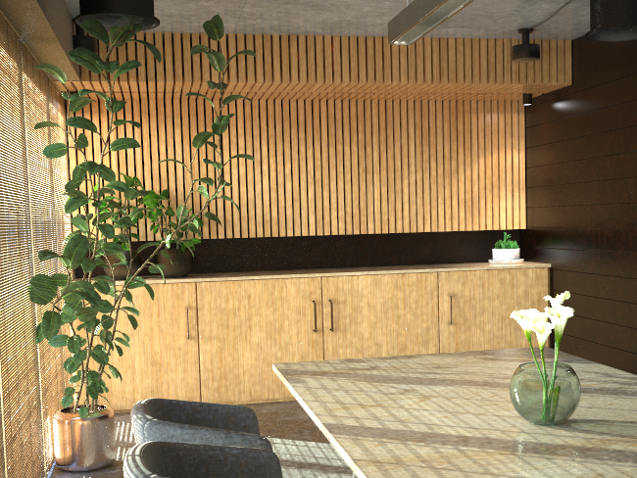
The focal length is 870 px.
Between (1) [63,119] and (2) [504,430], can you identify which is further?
(1) [63,119]

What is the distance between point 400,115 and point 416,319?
225cm

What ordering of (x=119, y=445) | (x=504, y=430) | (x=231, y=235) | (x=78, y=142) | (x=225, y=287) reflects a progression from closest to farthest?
(x=504, y=430), (x=78, y=142), (x=119, y=445), (x=225, y=287), (x=231, y=235)

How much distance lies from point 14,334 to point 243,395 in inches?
145

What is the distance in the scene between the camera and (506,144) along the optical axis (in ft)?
31.7

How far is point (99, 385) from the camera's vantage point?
6424mm

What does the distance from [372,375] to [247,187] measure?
15.4 ft

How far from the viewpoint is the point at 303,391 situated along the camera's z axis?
443cm

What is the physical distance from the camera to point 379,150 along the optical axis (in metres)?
9.43

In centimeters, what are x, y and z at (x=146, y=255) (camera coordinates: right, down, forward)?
(-179, 17, 916)

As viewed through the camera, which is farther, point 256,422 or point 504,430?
point 256,422

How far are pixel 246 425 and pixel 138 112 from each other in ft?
16.9

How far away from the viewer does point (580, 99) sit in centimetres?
840

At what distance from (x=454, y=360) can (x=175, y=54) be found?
4131mm

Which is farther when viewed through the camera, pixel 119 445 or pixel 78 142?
pixel 119 445

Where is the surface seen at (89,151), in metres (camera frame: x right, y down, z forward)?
(-2.28, -0.87, 8.86)

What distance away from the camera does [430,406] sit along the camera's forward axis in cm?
398

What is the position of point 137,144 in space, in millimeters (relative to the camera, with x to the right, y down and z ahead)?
(-1211, -631, 5935)

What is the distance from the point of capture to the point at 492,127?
9.62 m

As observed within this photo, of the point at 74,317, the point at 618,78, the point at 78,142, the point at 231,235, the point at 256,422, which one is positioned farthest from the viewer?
the point at 231,235

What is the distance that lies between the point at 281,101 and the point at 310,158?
70 centimetres

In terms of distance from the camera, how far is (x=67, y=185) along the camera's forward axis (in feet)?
20.0

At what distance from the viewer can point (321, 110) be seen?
9268 mm
